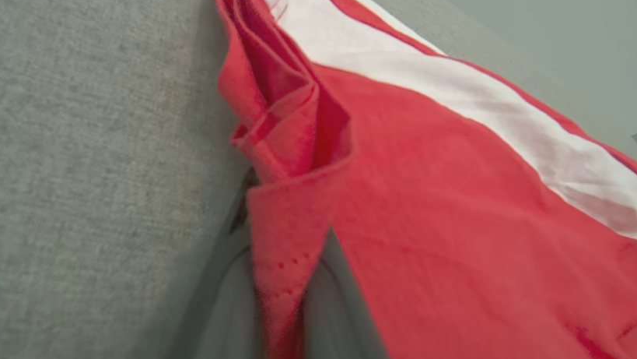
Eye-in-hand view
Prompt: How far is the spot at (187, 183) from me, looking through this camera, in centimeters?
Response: The spot at (187, 183) sits about 9 cm away.

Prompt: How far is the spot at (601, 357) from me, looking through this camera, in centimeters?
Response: The spot at (601, 357) sits about 15 cm away.

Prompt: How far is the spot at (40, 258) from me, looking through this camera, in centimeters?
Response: The spot at (40, 258) sits about 7 cm away.

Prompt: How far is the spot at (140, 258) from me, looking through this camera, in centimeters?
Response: The spot at (140, 258) sits about 8 cm away.

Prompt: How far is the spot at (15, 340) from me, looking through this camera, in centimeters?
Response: The spot at (15, 340) sits about 6 cm away.

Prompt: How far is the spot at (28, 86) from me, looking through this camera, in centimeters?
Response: The spot at (28, 86) sits about 8 cm away.

